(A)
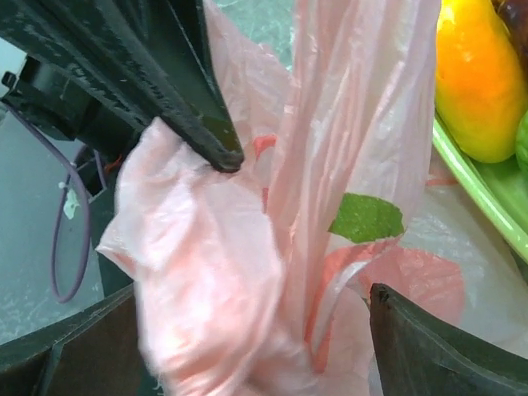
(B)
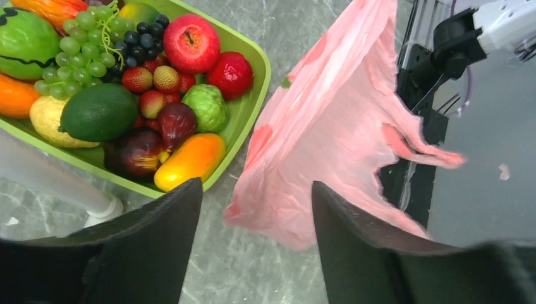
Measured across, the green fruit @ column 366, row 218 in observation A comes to one centimetre.
